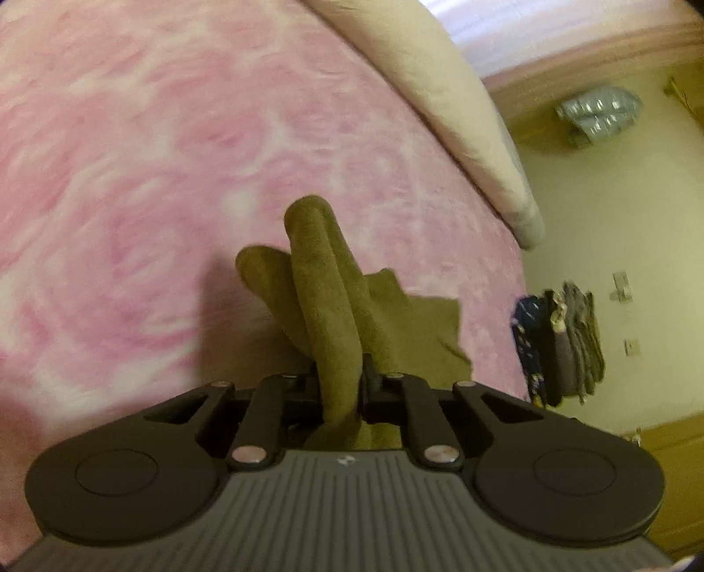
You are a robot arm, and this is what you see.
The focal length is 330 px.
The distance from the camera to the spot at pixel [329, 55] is 15.9 inches.
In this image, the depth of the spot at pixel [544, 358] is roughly 29.8 inches.
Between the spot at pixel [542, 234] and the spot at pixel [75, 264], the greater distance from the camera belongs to the spot at pixel [542, 234].
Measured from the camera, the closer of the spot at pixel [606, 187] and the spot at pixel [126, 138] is the spot at pixel [126, 138].
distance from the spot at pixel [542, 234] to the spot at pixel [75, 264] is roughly 55.0 inches
